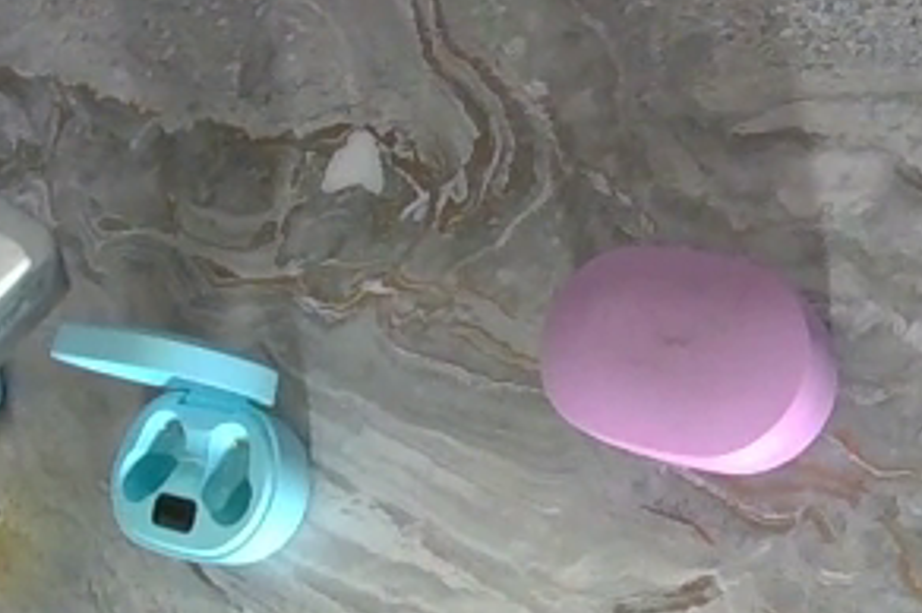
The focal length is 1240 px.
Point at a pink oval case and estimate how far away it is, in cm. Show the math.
Pixel: (689, 358)
Endpoints: (544, 334), (834, 382)
Size in the image = √((834 - 544)² + (382 - 334)²) = 294 px
Real size ≈ 5.9 cm
Depth = focal length · real size / size in the image = 1240 · 5.9 / 294 = 24.9 cm
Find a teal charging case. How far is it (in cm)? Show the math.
Pixel: (213, 485)
Endpoints: (152, 332), (240, 562)
Size in the image = √((240 - 152)² + (562 - 332)²) = 246 px
Real size ≈ 6.0 cm
Depth = focal length · real size / size in the image = 1240 · 6.0 / 246 = 30.2 cm
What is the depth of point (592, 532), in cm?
26.6
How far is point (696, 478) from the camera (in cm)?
25.6
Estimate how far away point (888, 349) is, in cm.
24.2
